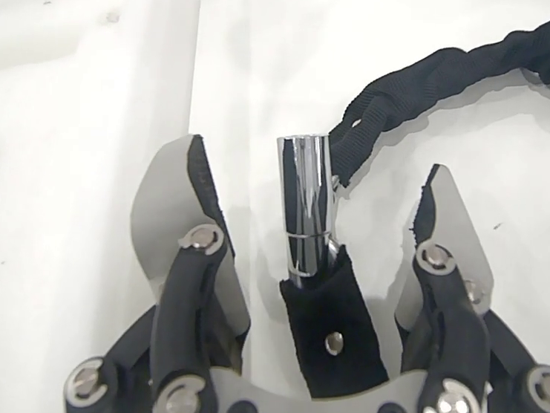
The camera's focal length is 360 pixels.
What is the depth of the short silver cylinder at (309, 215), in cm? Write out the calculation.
True size ~ 4.6 cm
Edge pixels: (303, 136), (314, 277)
Size in pixels = sqrt((314 - 303)**2 + (277 - 136)**2) = 141 px
Depth = focal length * true size / size in pixels = 360 * 4.6 / 141 = 11.7 cm
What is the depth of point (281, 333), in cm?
13.4
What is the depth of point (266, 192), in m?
0.162
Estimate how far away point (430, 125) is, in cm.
16.5
